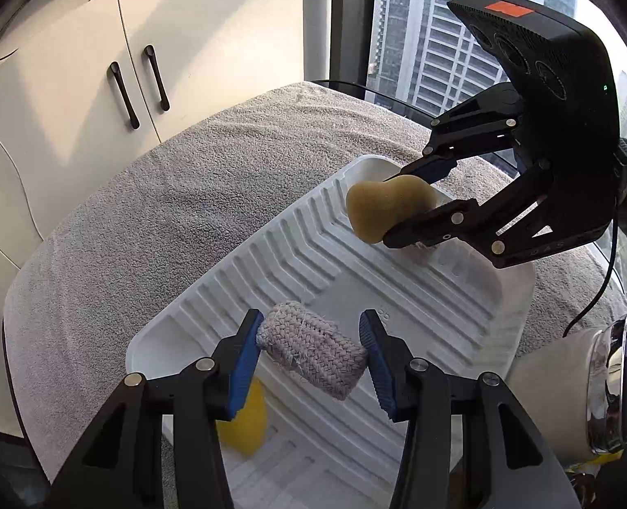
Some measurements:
The z-distance from the camera to the point at (x=122, y=254) is 197 mm.
The z-distance from the camera to the point at (x=387, y=260) is 196 mm.
The z-distance from the camera to the point at (x=434, y=156) is 142 mm.
The z-distance from the camera to the point at (x=147, y=173) is 263 mm.
The z-distance from the camera to the point at (x=254, y=344) is 101 mm.
